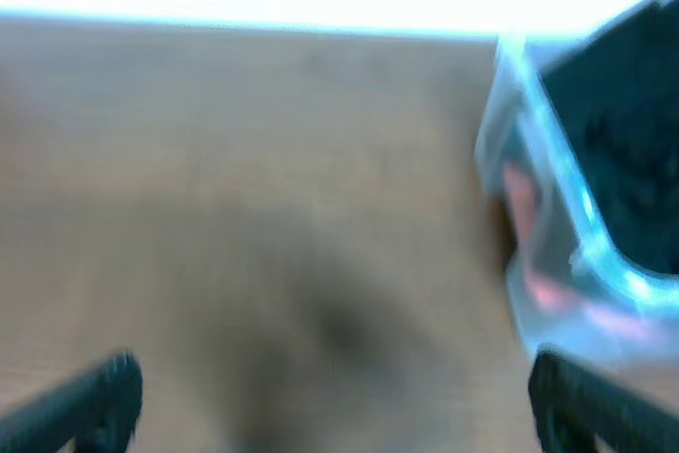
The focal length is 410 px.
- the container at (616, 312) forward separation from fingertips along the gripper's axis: 106 mm
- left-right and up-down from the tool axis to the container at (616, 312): 157 mm to the right, 66 mm down
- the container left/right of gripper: Right
